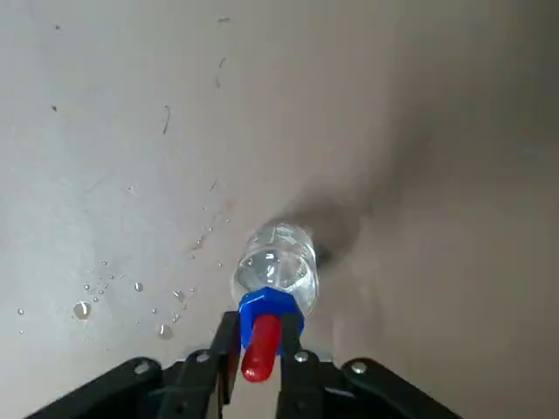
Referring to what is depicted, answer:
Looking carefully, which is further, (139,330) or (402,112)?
(139,330)

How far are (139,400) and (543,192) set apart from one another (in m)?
0.29

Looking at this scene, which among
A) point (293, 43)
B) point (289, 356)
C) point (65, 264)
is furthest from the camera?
point (65, 264)

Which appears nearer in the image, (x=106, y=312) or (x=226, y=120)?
(x=226, y=120)

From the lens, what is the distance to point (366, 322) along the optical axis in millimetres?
285

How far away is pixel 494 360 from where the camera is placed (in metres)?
0.29

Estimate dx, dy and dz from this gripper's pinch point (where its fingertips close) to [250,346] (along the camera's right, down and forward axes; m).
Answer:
(-0.005, 0.005, -0.007)

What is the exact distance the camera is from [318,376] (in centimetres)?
9.9

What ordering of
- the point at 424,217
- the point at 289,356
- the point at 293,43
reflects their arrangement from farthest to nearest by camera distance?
1. the point at 424,217
2. the point at 293,43
3. the point at 289,356

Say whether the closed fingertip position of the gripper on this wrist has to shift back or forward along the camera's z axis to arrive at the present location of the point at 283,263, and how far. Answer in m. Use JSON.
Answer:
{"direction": "forward", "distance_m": 0.049}

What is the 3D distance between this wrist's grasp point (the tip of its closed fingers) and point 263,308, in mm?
13

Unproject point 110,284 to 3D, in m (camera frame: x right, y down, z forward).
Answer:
(-0.144, 0.062, 0.285)

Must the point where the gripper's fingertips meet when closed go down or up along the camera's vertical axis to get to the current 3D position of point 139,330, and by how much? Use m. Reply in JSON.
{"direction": "down", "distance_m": 0.050}

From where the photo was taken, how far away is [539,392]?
29.5 centimetres

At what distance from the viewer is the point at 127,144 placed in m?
0.26

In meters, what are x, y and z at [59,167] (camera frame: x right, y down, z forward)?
(-0.173, -0.034, 0.263)

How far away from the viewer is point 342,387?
10.1cm

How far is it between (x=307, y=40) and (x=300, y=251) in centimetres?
14.7

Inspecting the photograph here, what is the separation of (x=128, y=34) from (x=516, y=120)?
28.5cm

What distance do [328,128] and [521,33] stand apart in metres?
0.14

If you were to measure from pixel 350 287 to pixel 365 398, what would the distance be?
0.19 m

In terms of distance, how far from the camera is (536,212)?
25.7 centimetres

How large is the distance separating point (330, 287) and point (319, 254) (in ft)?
0.10

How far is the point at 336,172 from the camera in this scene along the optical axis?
0.839ft

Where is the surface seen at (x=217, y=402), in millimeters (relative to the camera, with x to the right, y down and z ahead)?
(-21, 63, 110)

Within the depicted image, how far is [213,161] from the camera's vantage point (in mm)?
257

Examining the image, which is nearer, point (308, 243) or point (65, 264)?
point (308, 243)
